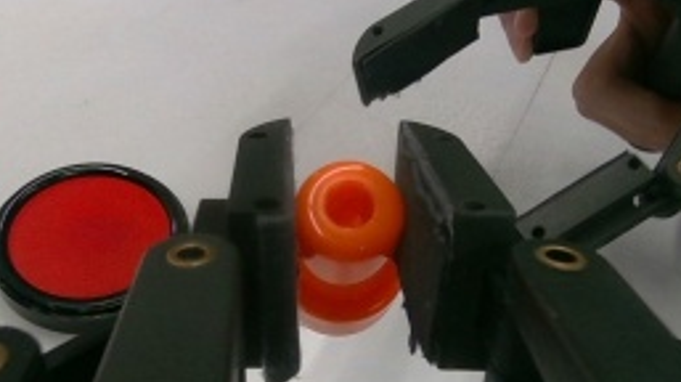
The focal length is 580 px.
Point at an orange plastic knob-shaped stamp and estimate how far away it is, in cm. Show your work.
Pixel: (348, 200)
Edge pixels: (351, 163), (351, 332)
Span in pixels = 332 - 163 = 169 px
Real span ≈ 3.3 cm
Depth = focal length · real span / span in pixels = 580 · 3.3 / 169 = 11.3 cm
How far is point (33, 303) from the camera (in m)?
0.184
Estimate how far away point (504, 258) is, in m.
0.085
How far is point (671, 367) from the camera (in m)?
0.059
